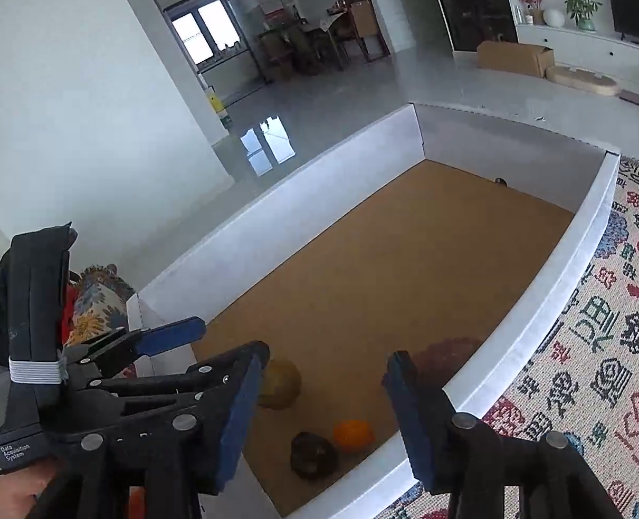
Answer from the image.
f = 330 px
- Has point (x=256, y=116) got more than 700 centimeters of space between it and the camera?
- no
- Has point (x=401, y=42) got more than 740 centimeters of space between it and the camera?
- no
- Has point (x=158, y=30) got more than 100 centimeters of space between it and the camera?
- yes
